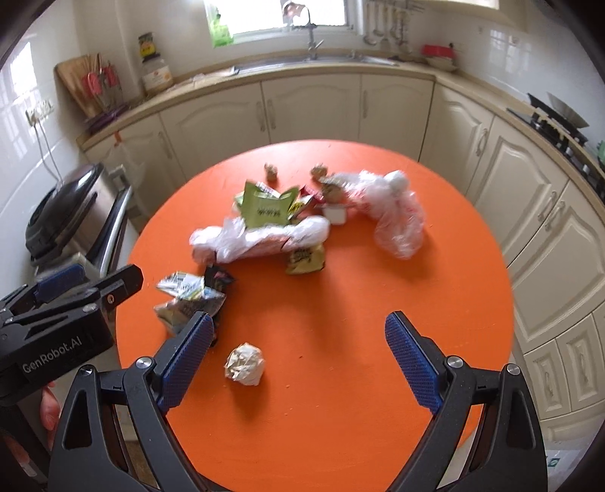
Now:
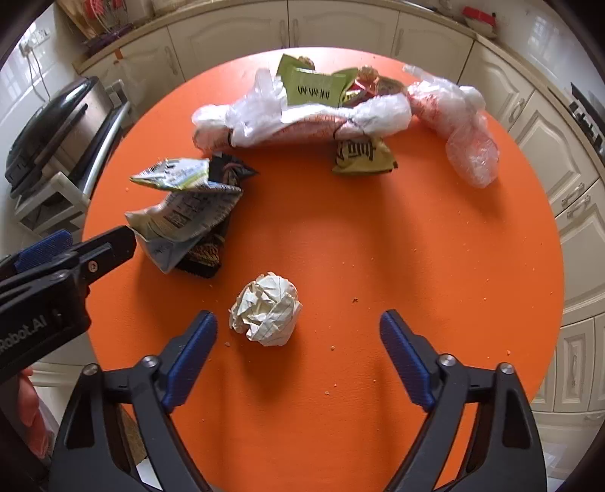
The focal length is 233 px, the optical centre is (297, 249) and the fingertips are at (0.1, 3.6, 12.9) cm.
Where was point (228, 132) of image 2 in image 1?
[214, 252]
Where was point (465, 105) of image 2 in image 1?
[390, 191]
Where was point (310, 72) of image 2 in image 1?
[265, 197]
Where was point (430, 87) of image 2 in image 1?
[359, 185]
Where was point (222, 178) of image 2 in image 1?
[214, 284]
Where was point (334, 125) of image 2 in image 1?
[280, 243]
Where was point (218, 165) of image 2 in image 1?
[210, 274]
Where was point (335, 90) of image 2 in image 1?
[283, 210]
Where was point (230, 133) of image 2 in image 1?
[215, 253]
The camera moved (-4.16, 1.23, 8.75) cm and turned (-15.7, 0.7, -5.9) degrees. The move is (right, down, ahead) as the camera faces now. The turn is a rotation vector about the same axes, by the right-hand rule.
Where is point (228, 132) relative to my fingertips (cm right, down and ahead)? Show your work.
Same point in image 1: (214, 252)
Lens distortion: too large to triangulate
Depth: about 14.3 cm
Right of the camera: about -4.8 cm
Down from the camera: about -8.2 cm
From the fingertips = (right, down, depth) - fingertips = (-4.8, -8.2, 14.3) - (0.1, 3.6, 12.9) = (-4.9, -11.8, 1.4) cm
Would closing now pinch that exact spot? no
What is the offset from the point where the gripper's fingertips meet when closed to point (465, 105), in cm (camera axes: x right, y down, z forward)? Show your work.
Same point in image 1: (390, 191)
Lens distortion: too large to triangulate
Depth: about 14.6 cm
Right of the camera: about 16.2 cm
Down from the camera: about -13.8 cm
From the fingertips = (right, down, depth) - fingertips = (16.2, -13.8, 14.6) - (0.1, 3.6, 12.9) = (16.1, -17.4, 1.7) cm
Would closing now pinch that exact spot? no
